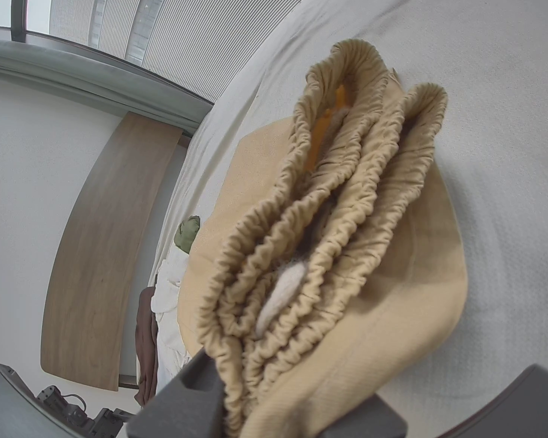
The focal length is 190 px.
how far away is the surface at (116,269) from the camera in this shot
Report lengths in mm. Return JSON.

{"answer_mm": 728}

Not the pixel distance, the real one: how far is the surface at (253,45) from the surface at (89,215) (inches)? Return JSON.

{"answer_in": 45.1}

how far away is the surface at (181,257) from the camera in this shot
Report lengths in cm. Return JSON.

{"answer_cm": 34.9}

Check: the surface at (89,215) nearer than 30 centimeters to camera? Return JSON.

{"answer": false}

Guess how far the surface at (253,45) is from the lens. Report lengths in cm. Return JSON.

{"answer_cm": 73.9}

